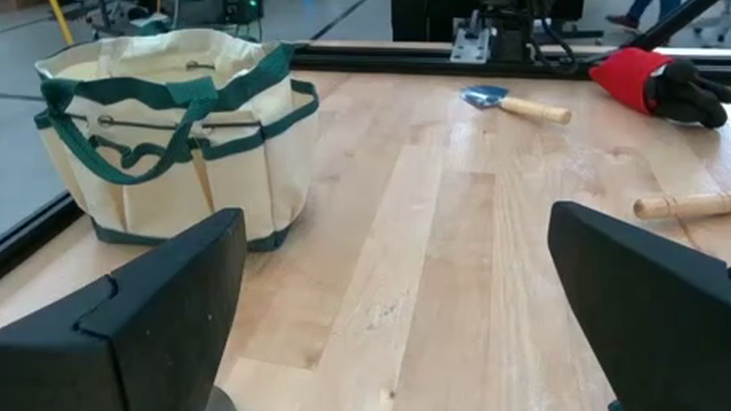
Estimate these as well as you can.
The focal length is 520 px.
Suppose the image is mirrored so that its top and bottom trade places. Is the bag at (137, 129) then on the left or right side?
Left.
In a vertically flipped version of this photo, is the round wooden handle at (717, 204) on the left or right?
Right.
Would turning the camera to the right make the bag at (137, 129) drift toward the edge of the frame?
Yes.
